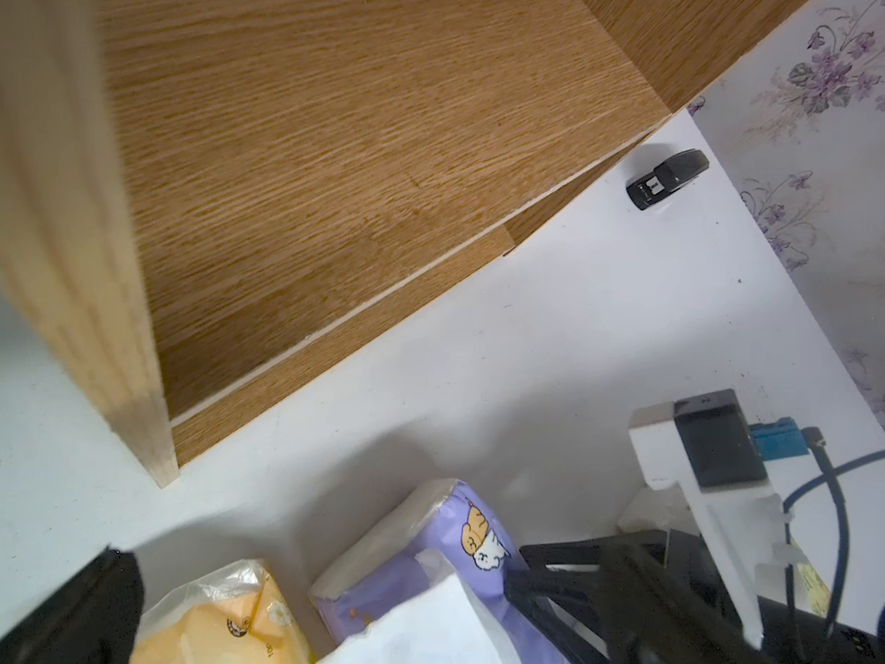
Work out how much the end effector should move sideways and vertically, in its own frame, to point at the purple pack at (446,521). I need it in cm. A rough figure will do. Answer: You'd move 4 centimeters right and 13 centimeters down.
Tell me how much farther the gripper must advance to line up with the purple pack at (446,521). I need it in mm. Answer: 121 millimeters along the approach axis.
